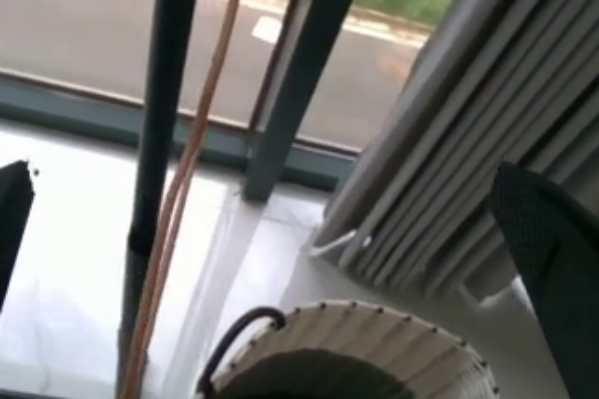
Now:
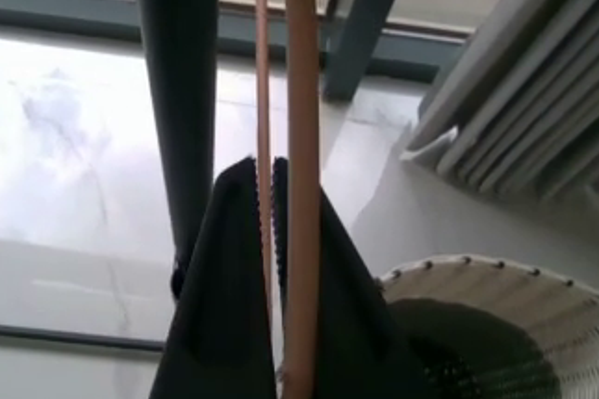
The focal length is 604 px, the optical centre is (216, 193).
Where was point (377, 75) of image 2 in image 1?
[289, 182]
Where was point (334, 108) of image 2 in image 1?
[252, 206]
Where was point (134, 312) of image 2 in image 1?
[56, 373]
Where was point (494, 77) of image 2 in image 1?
[381, 180]
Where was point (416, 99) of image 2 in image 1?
[321, 205]
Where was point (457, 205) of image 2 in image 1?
[354, 294]
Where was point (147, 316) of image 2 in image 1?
[68, 377]
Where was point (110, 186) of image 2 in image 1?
[44, 256]
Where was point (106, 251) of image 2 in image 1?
[35, 315]
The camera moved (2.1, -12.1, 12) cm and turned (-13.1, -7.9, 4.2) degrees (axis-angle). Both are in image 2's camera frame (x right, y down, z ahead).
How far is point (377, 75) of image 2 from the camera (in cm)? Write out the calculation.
Same point in image 1: (289, 182)
Lens distortion: small
With the camera's turn undone = (289, 182) rotated by (13.1, 7.9, -4.2) degrees = (373, 30)
Disparity in y = 30 − 75 = -45 px
Pixels from centre = 30 − 193 = -163 px
Depth = (focal length × move down − pixels from centre × move ahead) ÷ disparity = (604 × (-12.1) − (-163) × 12) ÷ (-45) = (-7308.4 − (-1956)) ÷ (-45) = -5352.4 ÷ (-45) = 118.9 cm
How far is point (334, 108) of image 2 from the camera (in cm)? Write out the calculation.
Same point in image 1: (252, 206)
Lens distortion: small
With the camera's turn undone = (252, 206) rotated by (13.1, 7.9, -4.2) degrees = (335, 59)
Disparity in y = 59 − 108 = -49 px
Pixels from centre = 59 − 193 = -134 px
Depth = (focal length × move down − pixels from centre × move ahead) ÷ disparity = (604 × (-12.1) − (-134) × 12) ÷ (-49) = (-7308.4 − (-1608)) ÷ (-49) = -5700.4 ÷ (-49) = 116.3 cm
